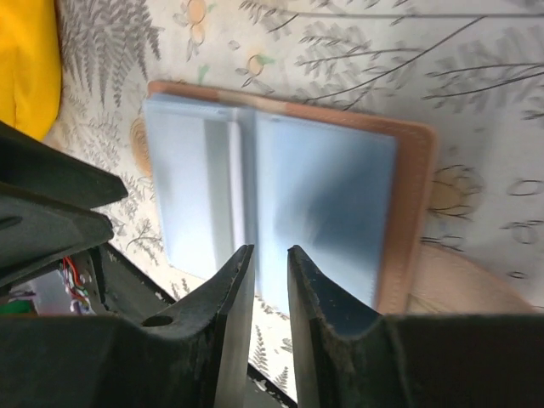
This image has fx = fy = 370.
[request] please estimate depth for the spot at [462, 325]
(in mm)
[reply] Approx. 33 mm.
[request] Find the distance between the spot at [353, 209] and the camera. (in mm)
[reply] Approx. 135 mm.
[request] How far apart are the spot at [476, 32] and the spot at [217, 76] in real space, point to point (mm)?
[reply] Approx. 109 mm.
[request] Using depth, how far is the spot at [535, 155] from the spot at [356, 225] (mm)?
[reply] Approx. 58 mm.
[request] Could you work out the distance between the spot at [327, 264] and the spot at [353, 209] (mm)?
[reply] Approx. 29 mm.
